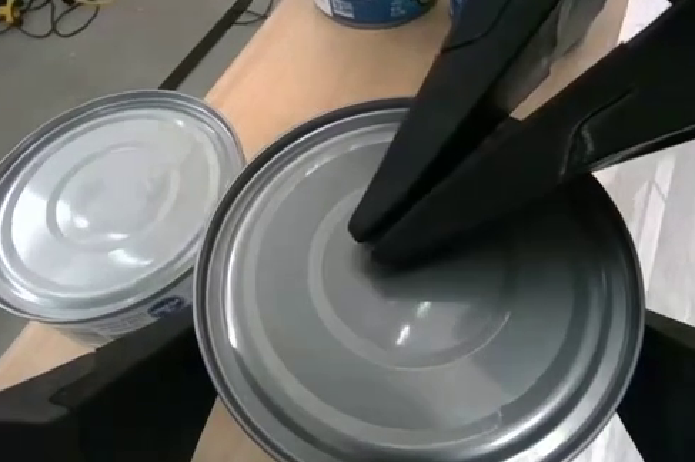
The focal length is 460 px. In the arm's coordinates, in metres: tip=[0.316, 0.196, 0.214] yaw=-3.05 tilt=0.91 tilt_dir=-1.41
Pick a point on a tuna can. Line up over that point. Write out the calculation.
Tuna can: pixel (435, 372)
Spot straight below the gripper: (410, 314)
Offset right in the image ~ 0.004 m
Offset up in the image ~ -0.018 m
Image right, in the arm's axes = (cos(yaw), sin(yaw)) = (cos(-3.05), sin(-3.05)) = (-0.996, -0.091)
Image up, in the arm's axes = (-sin(yaw), cos(yaw)) = (0.091, -0.996)
Move = offset right * image right + offset up * image up = 0.004 * (-0.996, -0.091) + (-0.018) * (0.091, -0.996) = (-0.006, 0.018) m
Goal = tip + move = (0.316, 0.196) + (-0.006, 0.018) = (0.310, 0.214) m
Distance to move = sqrt((-0.006)**2 + 0.018**2) = 0.019 m
Already lined up (within 0.02 m)? 0.019 < 0.02, so yes
